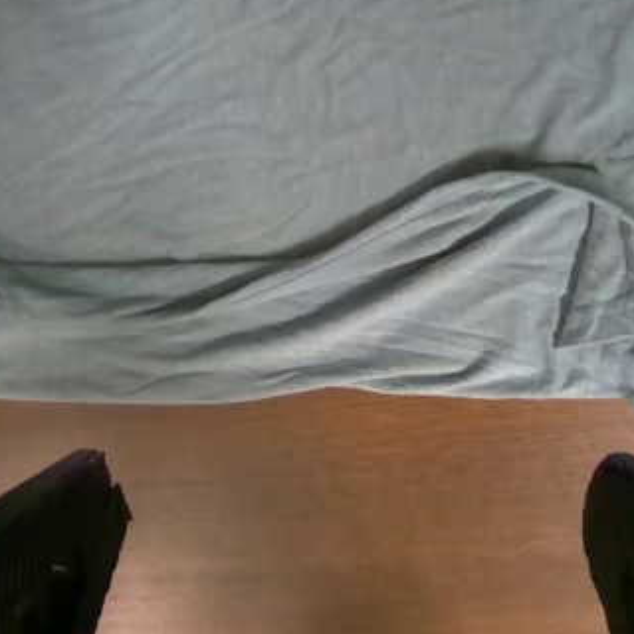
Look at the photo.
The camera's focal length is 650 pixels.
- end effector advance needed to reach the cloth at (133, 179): 329 mm
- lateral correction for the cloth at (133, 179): left
